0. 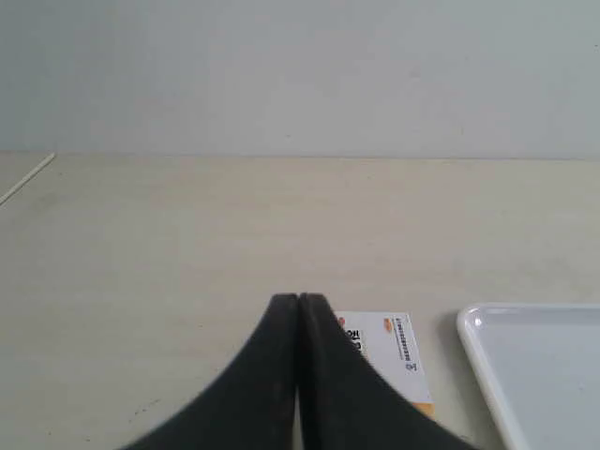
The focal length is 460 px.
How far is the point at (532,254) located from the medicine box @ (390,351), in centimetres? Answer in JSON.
{"estimate_cm": 20.7}

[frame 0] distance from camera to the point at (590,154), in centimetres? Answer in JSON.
{"estimate_cm": 67.4}

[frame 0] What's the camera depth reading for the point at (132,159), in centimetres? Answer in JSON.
{"estimate_cm": 67.2}

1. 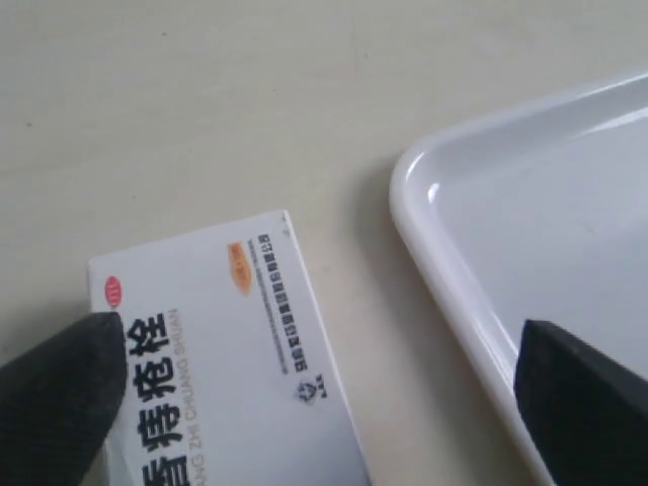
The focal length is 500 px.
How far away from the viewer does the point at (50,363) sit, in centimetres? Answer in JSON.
{"estimate_cm": 9.0}

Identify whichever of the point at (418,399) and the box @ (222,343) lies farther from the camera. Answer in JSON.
{"estimate": "point at (418,399)"}

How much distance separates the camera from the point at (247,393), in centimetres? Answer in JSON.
{"estimate_cm": 11.5}

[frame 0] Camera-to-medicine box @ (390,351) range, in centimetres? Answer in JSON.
{"estimate_cm": 35.9}

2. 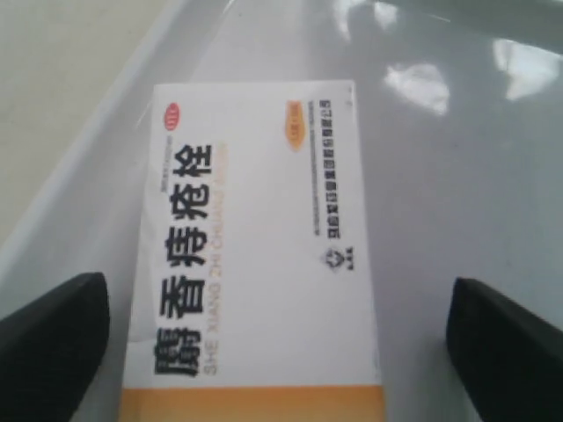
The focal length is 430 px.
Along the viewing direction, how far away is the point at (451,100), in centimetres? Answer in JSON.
{"estimate_cm": 15.6}

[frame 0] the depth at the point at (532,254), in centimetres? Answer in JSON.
{"estimate_cm": 46.9}

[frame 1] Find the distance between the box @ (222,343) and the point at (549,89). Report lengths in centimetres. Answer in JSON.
{"estimate_cm": 17.1}

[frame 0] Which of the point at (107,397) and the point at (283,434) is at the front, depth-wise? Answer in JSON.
{"estimate": "point at (283,434)"}

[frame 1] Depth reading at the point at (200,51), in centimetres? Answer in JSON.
{"estimate_cm": 21.3}

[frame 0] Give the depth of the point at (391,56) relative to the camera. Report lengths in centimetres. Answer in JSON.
{"estimate_cm": 60.0}

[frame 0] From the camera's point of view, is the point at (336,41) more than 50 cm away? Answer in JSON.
{"estimate": true}

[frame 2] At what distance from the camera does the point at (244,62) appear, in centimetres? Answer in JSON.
{"estimate_cm": 16.4}

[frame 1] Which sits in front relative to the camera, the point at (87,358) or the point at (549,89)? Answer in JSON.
{"estimate": "point at (87,358)"}

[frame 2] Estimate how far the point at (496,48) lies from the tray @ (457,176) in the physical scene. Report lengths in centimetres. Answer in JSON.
{"estimate_cm": 5.7}

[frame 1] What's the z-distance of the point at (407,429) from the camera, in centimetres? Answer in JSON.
{"estimate_cm": 14.3}

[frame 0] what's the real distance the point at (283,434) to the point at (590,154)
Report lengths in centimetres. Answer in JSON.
{"estimate_cm": 75.2}

